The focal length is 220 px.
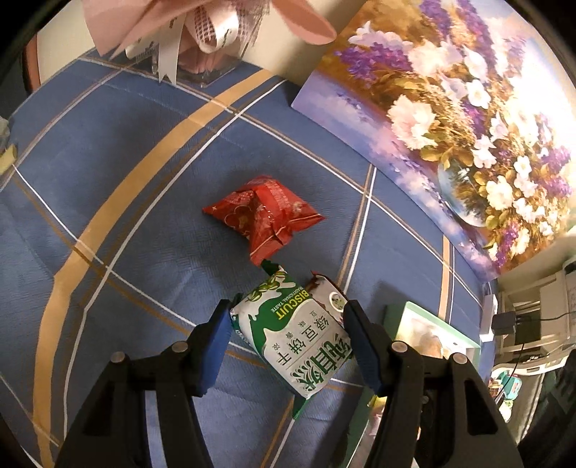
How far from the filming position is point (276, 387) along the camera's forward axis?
0.163m

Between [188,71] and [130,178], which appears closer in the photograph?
[130,178]

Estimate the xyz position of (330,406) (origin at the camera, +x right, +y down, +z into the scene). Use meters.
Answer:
(0.043, 0.157, 0.174)

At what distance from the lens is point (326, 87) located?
0.237 metres

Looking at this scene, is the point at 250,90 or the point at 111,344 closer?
the point at 111,344

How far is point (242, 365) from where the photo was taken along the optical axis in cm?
15.9

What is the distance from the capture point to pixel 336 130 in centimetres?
28.3

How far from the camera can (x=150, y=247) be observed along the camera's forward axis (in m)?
0.158

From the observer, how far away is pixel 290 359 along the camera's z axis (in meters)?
0.097

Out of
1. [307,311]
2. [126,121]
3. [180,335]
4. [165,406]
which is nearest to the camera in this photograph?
[165,406]

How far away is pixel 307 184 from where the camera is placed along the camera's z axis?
240 millimetres

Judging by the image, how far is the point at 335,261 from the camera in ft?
0.733

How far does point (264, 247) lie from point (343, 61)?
25.5 centimetres

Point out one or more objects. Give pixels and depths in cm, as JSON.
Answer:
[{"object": "red snack packet", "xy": [265, 216], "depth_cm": 15.6}, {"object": "mint-green box", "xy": [450, 329], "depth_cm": 23.7}]

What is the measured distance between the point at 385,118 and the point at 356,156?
74 millimetres

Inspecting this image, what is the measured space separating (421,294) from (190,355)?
0.983ft

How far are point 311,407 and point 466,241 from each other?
0.402 metres

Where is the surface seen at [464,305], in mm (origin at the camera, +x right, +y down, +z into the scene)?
(350, 116, 321)
